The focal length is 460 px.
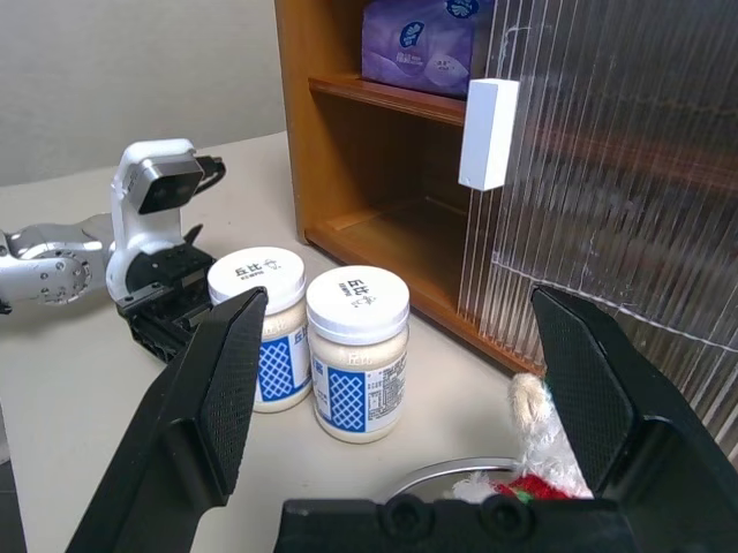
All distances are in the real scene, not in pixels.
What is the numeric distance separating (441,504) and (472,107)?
0.213 m

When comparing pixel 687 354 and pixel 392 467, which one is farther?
pixel 392 467

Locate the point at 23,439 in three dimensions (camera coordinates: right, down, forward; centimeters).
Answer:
(-19.8, 9.6, 26.3)

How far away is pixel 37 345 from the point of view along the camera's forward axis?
333 mm

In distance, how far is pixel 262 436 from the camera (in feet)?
0.875

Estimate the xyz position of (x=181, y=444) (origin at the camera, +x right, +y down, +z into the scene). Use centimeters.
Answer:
(-2.7, 2.5, 6.7)

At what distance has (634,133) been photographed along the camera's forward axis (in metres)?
0.197

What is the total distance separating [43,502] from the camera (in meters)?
0.230

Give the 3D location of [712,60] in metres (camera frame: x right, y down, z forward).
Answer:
(0.132, -0.081, 0.170)

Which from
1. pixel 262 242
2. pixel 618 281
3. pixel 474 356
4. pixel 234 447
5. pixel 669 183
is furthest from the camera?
pixel 262 242

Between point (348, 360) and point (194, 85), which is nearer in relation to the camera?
point (348, 360)

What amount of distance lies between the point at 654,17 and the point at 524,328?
0.557ft

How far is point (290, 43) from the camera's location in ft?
1.159

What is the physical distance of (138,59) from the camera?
81.5 centimetres

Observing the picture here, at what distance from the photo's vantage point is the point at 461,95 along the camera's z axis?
30.3 centimetres

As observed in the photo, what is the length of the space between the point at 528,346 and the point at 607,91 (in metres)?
0.150

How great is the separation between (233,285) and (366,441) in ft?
0.376

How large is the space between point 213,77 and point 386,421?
0.842m

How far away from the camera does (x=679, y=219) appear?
0.196 m

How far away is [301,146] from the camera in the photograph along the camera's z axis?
1.287ft

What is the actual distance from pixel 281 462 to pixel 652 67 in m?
0.259

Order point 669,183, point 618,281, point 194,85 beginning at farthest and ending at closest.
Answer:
point 194,85
point 618,281
point 669,183
